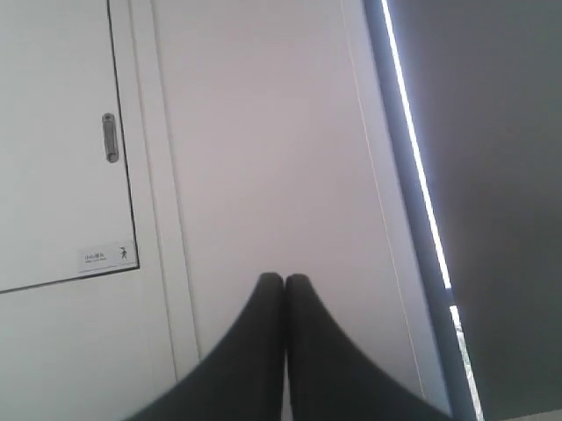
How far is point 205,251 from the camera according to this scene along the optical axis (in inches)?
44.37

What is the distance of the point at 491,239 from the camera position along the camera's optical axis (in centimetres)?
93.7

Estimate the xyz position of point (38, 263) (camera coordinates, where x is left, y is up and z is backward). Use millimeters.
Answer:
(603, -181, -1087)

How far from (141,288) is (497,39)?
987 millimetres

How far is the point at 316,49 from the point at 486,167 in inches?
21.72

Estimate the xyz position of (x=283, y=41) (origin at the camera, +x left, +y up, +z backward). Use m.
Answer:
(-0.007, 0.408, -1.184)

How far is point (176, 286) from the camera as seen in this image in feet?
3.702

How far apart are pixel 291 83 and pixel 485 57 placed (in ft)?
1.613

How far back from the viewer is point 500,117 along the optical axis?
2.791 ft

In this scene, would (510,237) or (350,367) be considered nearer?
(350,367)

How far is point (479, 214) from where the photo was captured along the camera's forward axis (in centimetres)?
95.4

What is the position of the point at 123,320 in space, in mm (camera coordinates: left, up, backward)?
(404, -334, -1122)

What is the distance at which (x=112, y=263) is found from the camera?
1137 millimetres

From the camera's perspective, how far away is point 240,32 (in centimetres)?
117.6

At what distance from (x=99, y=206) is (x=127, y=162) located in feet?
0.433

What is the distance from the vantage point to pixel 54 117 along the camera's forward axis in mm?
1113

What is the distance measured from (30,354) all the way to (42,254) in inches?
9.96

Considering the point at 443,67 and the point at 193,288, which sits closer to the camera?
the point at 443,67

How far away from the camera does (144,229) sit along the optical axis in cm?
112.3

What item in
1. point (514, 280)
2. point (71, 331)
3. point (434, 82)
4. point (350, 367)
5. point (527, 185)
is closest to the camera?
point (350, 367)

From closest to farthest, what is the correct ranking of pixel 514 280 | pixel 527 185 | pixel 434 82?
1. pixel 527 185
2. pixel 514 280
3. pixel 434 82

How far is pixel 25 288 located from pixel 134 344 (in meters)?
0.300

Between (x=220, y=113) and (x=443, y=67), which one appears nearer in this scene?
(x=443, y=67)
